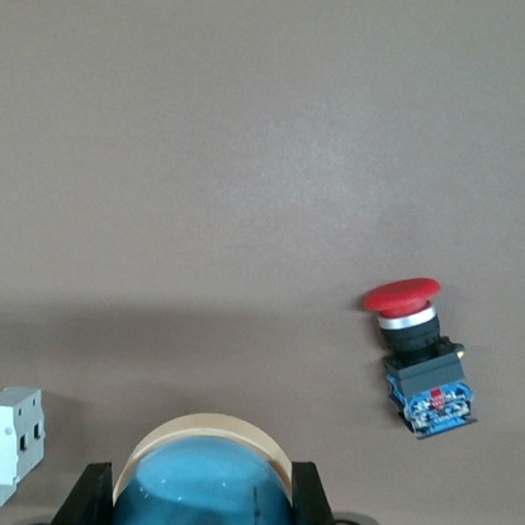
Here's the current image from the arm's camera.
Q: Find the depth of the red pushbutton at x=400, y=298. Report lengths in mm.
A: 241 mm
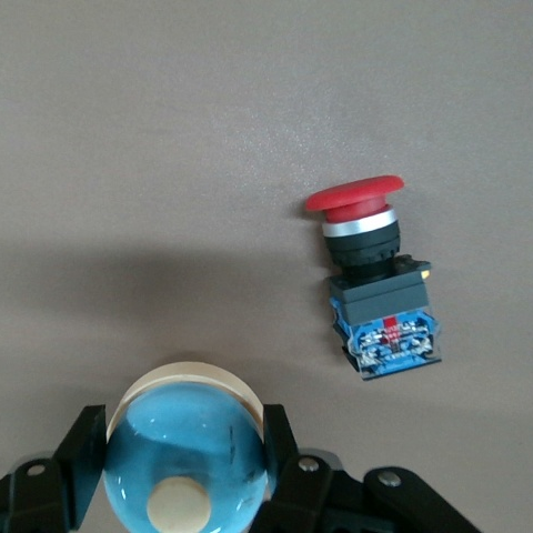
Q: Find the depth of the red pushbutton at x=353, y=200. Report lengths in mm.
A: 160 mm
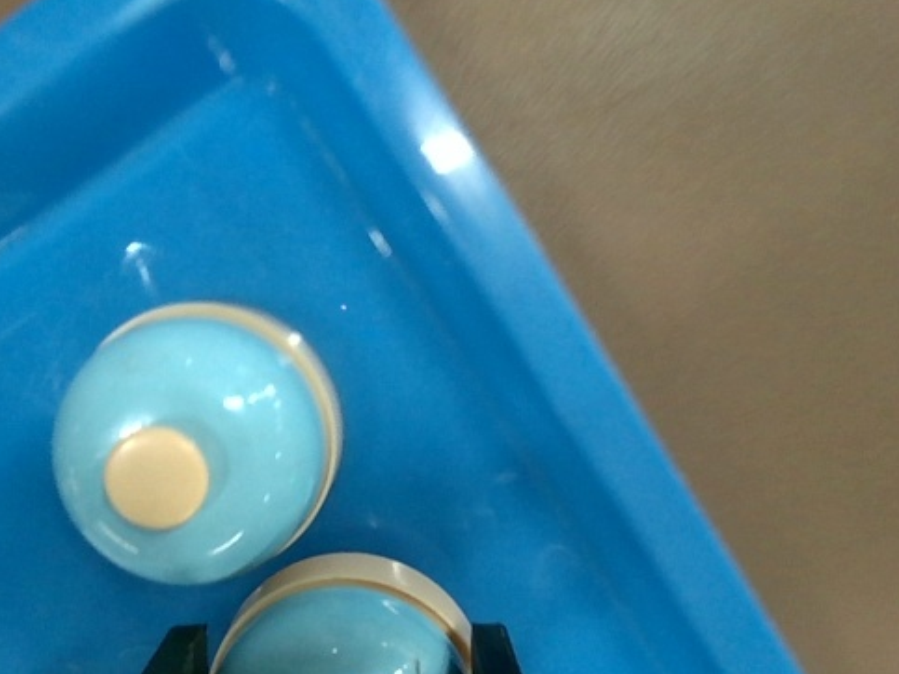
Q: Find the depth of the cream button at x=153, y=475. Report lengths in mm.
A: 141 mm
